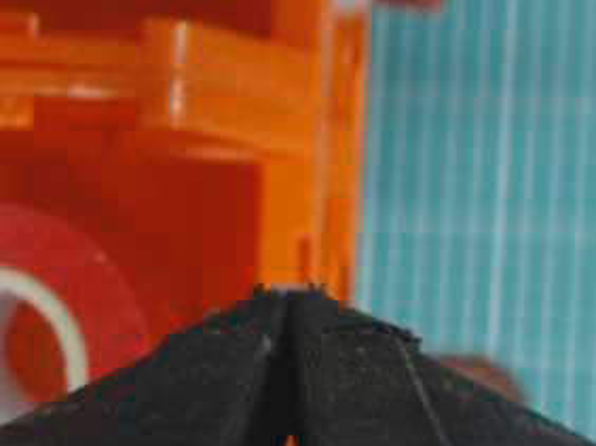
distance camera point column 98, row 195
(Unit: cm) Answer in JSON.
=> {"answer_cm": 31.3}
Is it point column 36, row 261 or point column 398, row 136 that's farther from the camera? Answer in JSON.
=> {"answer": "point column 398, row 136"}
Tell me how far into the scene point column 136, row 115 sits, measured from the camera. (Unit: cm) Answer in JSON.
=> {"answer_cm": 25.0}
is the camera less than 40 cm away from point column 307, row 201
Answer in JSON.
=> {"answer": true}
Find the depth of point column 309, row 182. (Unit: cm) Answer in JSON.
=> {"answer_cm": 27.4}
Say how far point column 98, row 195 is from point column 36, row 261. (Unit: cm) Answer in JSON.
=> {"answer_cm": 7.2}
